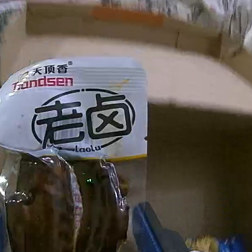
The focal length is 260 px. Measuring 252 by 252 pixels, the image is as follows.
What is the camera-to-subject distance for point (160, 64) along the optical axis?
0.27 m

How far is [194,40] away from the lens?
363 mm

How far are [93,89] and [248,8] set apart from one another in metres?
0.72

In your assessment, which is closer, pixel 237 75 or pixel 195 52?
pixel 237 75

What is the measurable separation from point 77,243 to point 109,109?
54mm

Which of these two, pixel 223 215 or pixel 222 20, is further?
pixel 222 20

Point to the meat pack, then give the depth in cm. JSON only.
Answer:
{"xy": [65, 236], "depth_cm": 8.6}

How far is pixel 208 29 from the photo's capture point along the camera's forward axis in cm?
35.9

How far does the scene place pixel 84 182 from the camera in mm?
95

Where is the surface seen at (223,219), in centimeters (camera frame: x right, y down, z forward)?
(12.9, 11.4, 29.4)

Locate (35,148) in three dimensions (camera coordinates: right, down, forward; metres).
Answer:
(-0.035, 0.009, 0.096)

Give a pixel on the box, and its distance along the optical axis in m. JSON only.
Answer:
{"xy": [215, 165], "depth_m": 0.316}

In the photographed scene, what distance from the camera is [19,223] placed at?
0.276 feet

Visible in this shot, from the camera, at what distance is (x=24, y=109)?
9.8 cm

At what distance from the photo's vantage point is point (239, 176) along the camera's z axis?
1.029ft

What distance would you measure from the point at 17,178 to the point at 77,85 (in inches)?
1.74

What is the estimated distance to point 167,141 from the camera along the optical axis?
293 millimetres

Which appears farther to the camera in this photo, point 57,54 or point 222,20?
point 222,20

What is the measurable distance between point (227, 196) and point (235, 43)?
210mm
